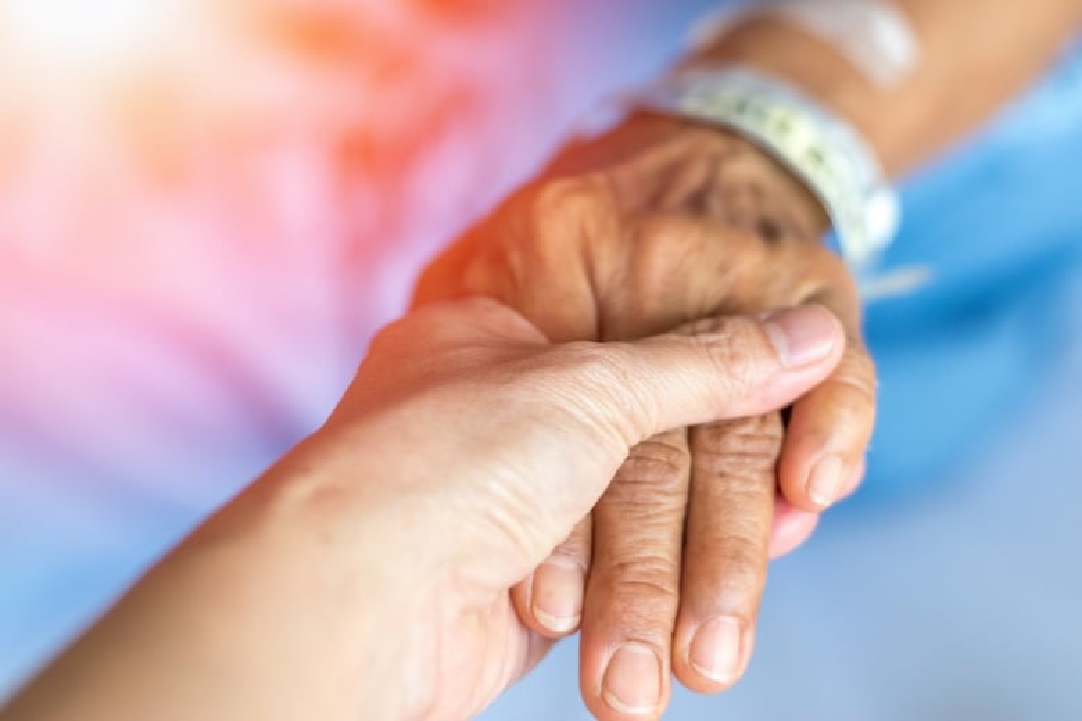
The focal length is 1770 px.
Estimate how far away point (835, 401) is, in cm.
31.7
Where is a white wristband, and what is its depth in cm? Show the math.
Pixel: (794, 147)
Endpoints: (685, 72), (896, 222)
Size in pixels = sqrt((896 - 685)^2 + (222 - 72)^2) = 259 px
True size: about 5.6 cm
Distance from the camera = focal length * true size / size in pixels = 1770 * 5.6 / 259 = 38.3 cm
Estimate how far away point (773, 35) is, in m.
0.411
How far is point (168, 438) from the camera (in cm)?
42.4
